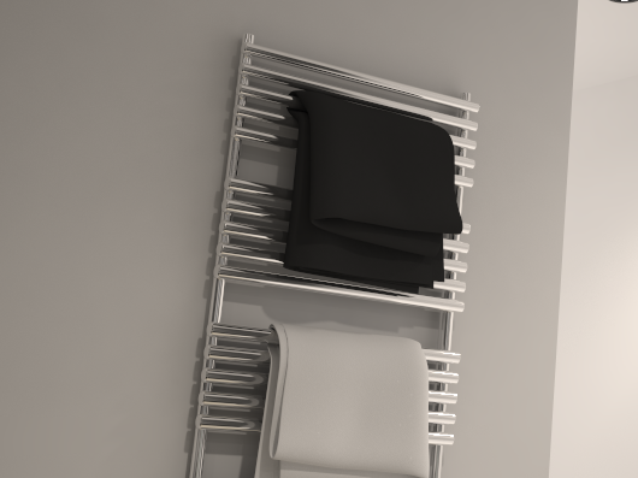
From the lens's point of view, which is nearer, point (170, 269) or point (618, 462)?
point (170, 269)

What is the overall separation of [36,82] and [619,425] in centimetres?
263

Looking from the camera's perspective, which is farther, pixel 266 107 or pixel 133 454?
pixel 266 107

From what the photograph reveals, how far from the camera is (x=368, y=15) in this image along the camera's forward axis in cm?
187

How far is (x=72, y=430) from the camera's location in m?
1.57

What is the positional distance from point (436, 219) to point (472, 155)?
0.88 feet

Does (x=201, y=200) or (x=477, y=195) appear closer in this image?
(x=201, y=200)

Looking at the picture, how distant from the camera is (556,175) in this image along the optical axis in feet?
6.75

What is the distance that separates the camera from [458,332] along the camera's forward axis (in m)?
1.92

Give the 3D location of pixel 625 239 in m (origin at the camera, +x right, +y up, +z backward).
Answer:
(1.07, 0.00, -3.70)

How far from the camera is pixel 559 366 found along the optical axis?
12.8 ft

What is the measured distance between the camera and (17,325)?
154cm

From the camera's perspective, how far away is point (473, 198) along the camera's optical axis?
6.41ft

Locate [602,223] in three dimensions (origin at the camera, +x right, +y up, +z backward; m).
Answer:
(1.02, 0.06, -3.81)

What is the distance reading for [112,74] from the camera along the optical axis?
1631 mm

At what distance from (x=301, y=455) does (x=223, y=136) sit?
1.69 ft

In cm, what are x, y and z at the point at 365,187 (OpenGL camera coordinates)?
(7, 8, -168)

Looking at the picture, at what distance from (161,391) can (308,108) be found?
19.5 inches

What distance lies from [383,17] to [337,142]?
0.33 m

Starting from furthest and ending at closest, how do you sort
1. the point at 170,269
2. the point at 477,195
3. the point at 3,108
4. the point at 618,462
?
the point at 618,462, the point at 477,195, the point at 170,269, the point at 3,108

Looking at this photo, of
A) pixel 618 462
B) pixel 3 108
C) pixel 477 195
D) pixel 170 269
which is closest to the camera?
pixel 3 108

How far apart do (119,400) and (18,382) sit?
15 centimetres

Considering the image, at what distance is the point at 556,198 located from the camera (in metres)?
2.05
